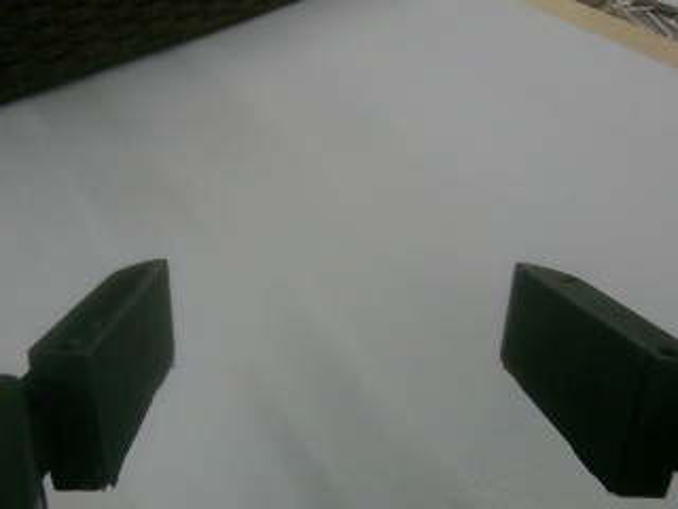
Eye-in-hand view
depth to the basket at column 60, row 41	29.2 cm.
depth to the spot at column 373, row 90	33.1 cm.
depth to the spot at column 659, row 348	7.1 cm.
